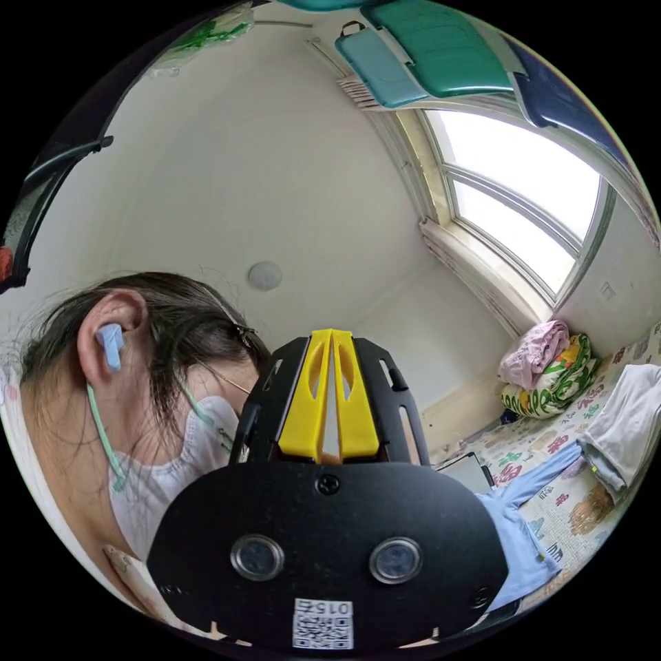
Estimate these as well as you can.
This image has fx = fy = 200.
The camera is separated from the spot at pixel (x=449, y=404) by 4.80 m.
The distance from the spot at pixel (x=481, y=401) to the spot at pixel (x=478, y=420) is 0.53 m.
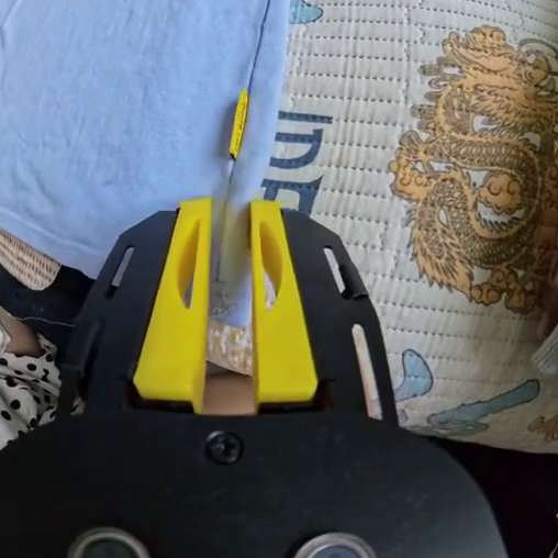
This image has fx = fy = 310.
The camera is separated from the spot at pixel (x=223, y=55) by 0.36 m.
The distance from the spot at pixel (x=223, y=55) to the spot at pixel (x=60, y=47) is 0.37 m.
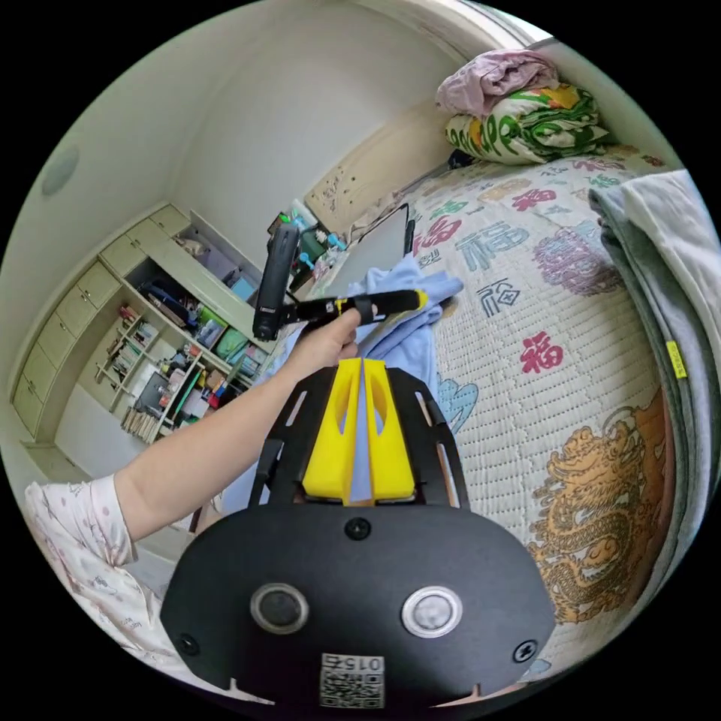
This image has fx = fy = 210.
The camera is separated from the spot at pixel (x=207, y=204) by 3.95 m.
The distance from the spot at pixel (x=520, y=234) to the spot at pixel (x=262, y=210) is 5.84 m.
